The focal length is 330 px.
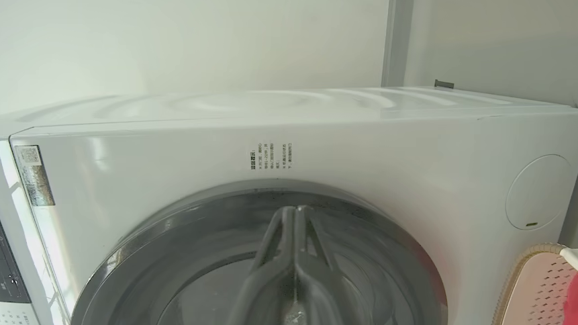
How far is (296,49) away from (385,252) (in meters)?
0.68

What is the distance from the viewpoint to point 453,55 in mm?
776

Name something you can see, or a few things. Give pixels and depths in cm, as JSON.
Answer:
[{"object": "round service cover", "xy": [540, 191], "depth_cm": 43.1}]

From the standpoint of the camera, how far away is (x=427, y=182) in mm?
409

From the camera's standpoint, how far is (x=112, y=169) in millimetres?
365

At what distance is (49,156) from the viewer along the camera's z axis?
0.35 meters

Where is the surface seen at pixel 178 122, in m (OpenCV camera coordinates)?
(-0.119, -0.042, 0.371)

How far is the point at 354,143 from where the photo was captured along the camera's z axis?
1.263 feet

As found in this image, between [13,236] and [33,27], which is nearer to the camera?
[13,236]

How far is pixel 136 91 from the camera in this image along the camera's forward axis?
0.91 m

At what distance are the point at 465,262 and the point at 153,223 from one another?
42.4 cm

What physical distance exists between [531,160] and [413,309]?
0.26m

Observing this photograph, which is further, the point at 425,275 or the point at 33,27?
the point at 33,27

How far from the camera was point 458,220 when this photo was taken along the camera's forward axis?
1.406 ft

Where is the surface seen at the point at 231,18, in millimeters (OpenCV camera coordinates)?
(-143, -358, 886)

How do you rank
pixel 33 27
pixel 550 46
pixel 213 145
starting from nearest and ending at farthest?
pixel 213 145
pixel 550 46
pixel 33 27

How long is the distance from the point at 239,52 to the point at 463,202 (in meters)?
0.69

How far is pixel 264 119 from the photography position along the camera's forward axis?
0.39 meters
